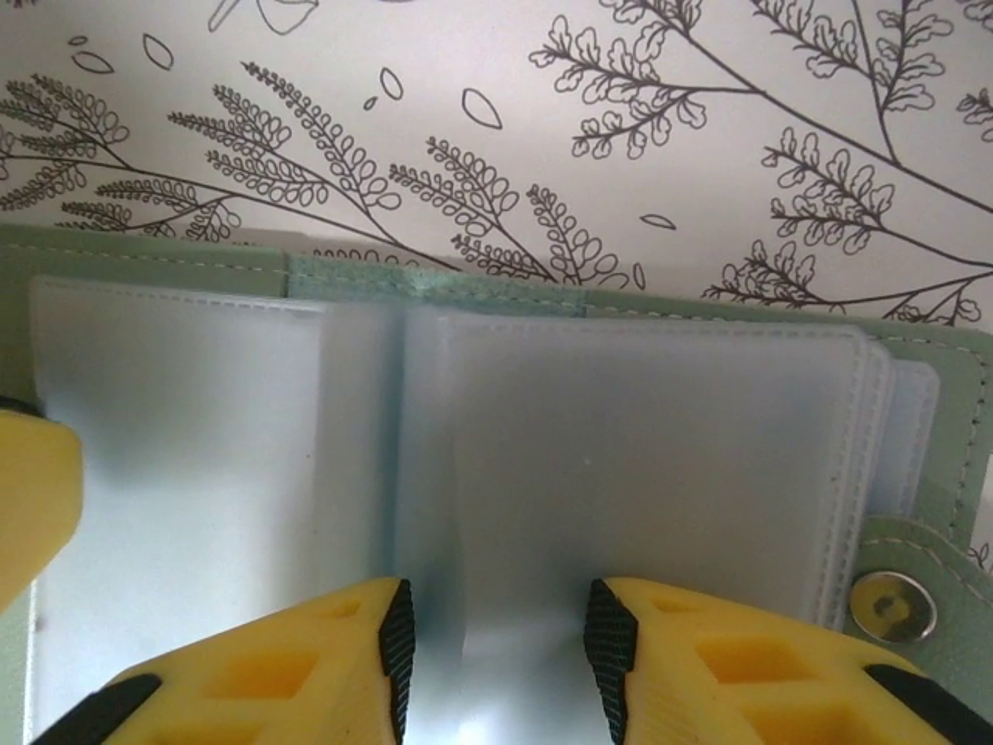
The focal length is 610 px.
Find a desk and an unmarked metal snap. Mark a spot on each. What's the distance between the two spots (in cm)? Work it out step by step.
Desk: pixel (467, 93), depth ≈ 8.4 cm
Unmarked metal snap: pixel (888, 607), depth ≈ 8.2 cm
Offset in the image plane ≈ 9.1 cm
Depth offset = 8.4 - 8.2 = 0.2 cm
Straight-line distance = √(offset in the image plane² + depth offset²) = √(9.1² + 0.2²) = 9.1 cm
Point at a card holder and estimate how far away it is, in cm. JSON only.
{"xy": [621, 450], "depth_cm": 8.1}
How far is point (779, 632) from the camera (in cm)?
7.0
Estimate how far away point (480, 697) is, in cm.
9.2
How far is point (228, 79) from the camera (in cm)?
8.6
